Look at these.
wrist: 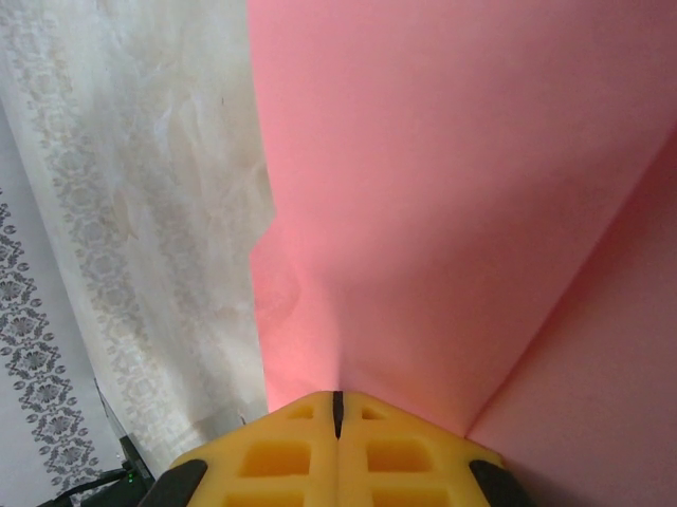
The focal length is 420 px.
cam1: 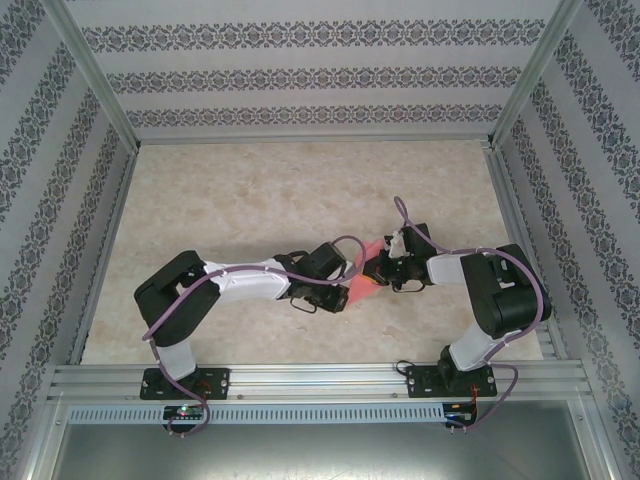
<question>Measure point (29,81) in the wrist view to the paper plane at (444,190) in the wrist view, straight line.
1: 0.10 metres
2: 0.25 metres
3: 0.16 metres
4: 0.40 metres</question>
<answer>4</answer>
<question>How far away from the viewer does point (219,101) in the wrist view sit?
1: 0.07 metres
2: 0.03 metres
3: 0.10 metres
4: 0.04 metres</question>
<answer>3</answer>
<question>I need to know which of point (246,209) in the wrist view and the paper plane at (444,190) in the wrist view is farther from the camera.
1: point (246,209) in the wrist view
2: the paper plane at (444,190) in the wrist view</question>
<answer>1</answer>
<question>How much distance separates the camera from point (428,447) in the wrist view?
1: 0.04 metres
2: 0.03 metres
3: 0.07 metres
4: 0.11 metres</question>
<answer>3</answer>
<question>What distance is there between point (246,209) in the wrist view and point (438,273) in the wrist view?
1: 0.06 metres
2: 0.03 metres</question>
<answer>1</answer>
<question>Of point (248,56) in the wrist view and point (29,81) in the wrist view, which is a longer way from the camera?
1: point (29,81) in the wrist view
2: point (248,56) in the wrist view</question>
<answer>1</answer>
